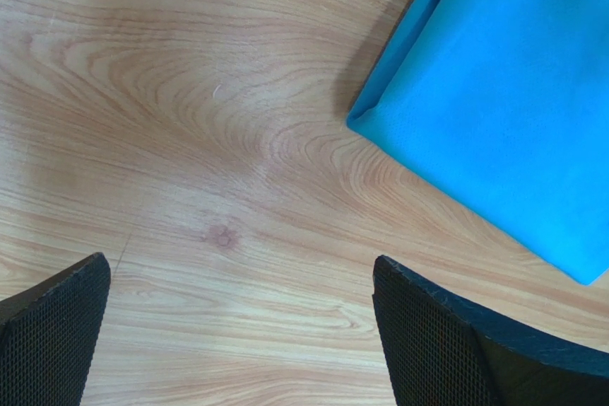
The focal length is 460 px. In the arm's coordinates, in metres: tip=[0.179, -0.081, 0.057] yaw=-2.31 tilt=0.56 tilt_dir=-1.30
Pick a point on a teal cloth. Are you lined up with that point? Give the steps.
Teal cloth: at (523, 101)
Where the gripper would land: (202, 203)
Error right in the image ≈ 0.149 m
Error up in the image ≈ 0.038 m
Image right, in the arm's axes = (cos(yaw), sin(yaw)) = (cos(-2.31), sin(-2.31)) = (-0.674, -0.739)
Image up, in the arm's axes = (-sin(yaw), cos(yaw)) = (0.739, -0.674)
Move = error right * image right + error up * image up = 0.149 * (-0.674, -0.739) + 0.038 * (0.739, -0.674) = (-0.072, -0.136) m
New position = tip + move = (0.179, -0.081) + (-0.072, -0.136) = (0.107, -0.217) m
Distance to move = sqrt((-0.072)^2 + (-0.136)^2) = 0.154 m
Lined up (within 0.02 m)? 0.154 >= 0.02, so no
